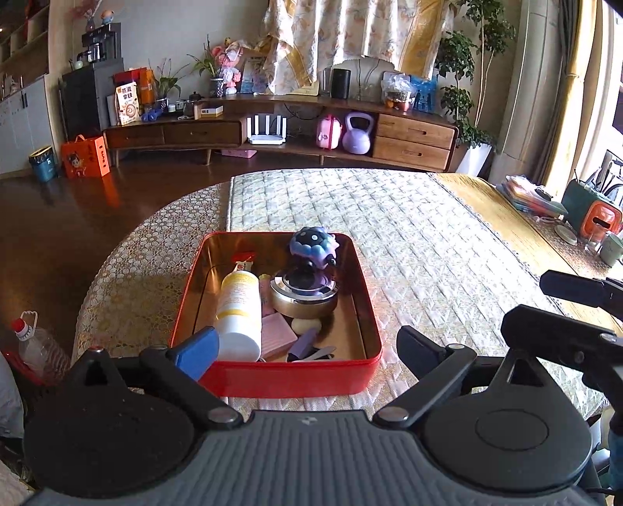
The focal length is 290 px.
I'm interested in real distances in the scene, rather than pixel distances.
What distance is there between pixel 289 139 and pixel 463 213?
5.144 ft

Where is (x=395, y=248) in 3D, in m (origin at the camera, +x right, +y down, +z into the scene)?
(0.138, -0.017, 0.446)

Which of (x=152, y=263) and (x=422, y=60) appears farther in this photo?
(x=422, y=60)

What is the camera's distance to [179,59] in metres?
1.619

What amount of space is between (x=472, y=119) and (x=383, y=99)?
620 millimetres

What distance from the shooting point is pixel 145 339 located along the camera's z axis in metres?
0.289

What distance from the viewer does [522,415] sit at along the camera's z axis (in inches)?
1.85

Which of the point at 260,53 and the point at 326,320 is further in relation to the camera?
the point at 260,53

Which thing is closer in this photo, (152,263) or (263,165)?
(152,263)

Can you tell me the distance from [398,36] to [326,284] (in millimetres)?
1848

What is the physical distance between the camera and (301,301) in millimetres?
283

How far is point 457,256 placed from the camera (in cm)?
44.3

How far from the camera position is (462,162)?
1625 millimetres

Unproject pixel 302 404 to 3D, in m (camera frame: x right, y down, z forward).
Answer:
(-0.005, 0.135, 0.249)

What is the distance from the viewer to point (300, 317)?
11.45 inches

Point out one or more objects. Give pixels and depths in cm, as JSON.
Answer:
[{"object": "pink block", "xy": [276, 331], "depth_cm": 29.5}, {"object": "round metal case", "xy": [303, 297], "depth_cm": 28.6}, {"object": "red tin", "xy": [288, 379], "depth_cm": 22.9}, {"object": "purple spotted toy", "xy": [313, 245], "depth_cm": 30.7}, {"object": "quilted counter", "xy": [428, 249], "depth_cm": 45.2}]

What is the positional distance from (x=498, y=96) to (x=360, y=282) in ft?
6.529

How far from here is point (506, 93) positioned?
1.386 m
